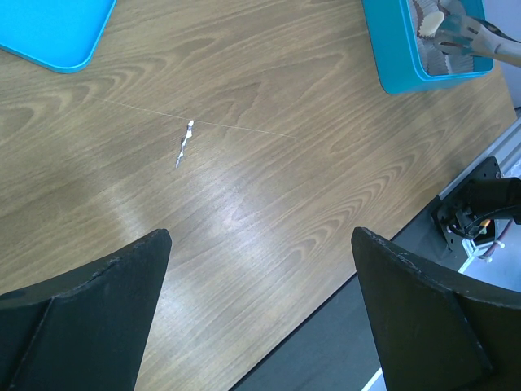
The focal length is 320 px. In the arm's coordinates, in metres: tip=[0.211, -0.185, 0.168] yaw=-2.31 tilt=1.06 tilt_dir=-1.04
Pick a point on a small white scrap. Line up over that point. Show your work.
Small white scrap: pixel (190, 124)
Spot straight below the gripper: (180, 233)
Error right in the picture ≈ 0.007 m
Error up in the picture ≈ 0.102 m
Picture right, in the arm's axes = (cos(yaw), sin(yaw)) = (cos(-2.31), sin(-2.31)) = (-0.674, -0.739)
Picture up, in the arm's axes = (-sin(yaw), cos(yaw)) = (0.739, -0.674)
Move = error right × picture right + error up × picture up = 0.007 × (-0.674, -0.739) + 0.102 × (0.739, -0.674) = (0.071, -0.074) m
Goal = tip + move = (0.211, -0.185) + (0.071, -0.074) = (0.282, -0.259) m
Length of the move = √(0.071² + (-0.074)²) = 0.103 m
Lined up to begin with (within 0.02 m)? 0.103 ≥ 0.02, so no
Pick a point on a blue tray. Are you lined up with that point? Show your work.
Blue tray: pixel (53, 32)
Spot straight below the gripper: (180, 233)
Error right in the picture ≈ -0.106 m
Error up in the picture ≈ 0.158 m
Picture right, in the arm's axes = (cos(yaw), sin(yaw)) = (cos(-2.31), sin(-2.31)) = (-0.674, -0.739)
Picture up, in the arm's axes = (-sin(yaw), cos(yaw)) = (0.739, -0.674)
Move = error right × picture right + error up × picture up = -0.106 × (-0.674, -0.739) + 0.158 × (0.739, -0.674) = (0.188, -0.028) m
Goal = tip + move = (0.211, -0.185) + (0.188, -0.028) = (0.399, -0.213) m
Length of the move = √(0.188² + (-0.028)²) = 0.190 m
Lined up (within 0.02 m)? 0.190 ≥ 0.02, so no
